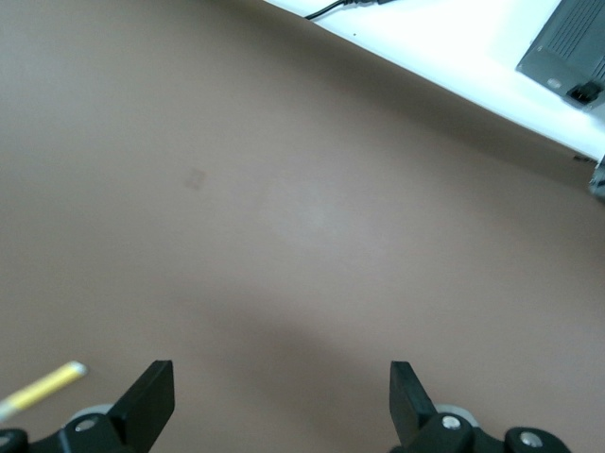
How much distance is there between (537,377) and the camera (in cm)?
47.3

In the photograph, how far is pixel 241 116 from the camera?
51.6cm

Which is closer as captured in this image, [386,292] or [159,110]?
[386,292]

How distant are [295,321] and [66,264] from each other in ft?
1.086

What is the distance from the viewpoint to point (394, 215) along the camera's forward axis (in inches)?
19.57

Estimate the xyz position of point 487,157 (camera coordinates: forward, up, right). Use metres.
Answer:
(0.498, 0.101, 0.248)

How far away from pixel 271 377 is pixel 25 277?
0.373 meters

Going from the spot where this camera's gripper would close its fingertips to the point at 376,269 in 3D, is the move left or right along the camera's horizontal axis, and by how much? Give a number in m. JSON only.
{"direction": "right", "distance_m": 0.106}

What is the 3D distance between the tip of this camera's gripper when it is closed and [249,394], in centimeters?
36.4

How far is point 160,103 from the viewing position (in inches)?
20.58

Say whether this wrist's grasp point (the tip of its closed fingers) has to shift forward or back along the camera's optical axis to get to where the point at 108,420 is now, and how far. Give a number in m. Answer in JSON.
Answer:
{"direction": "back", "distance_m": 0.057}

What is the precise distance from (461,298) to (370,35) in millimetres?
392

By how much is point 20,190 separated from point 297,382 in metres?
0.478

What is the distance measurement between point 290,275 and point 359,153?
19.2 cm

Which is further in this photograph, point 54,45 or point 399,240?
point 54,45

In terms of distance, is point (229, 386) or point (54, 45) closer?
point (229, 386)

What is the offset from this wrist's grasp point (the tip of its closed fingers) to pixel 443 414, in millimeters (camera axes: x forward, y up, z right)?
(-56, 7, 51)

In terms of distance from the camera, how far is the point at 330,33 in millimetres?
521

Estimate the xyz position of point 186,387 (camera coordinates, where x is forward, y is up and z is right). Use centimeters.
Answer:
(49.0, -21.1, -16.0)

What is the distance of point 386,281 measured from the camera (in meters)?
0.491

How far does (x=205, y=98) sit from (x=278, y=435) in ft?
1.553

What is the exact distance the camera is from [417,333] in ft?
1.586

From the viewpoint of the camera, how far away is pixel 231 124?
1.693ft

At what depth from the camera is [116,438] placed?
9.5 cm

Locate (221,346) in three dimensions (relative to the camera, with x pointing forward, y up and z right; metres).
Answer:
(0.493, -0.157, -0.113)
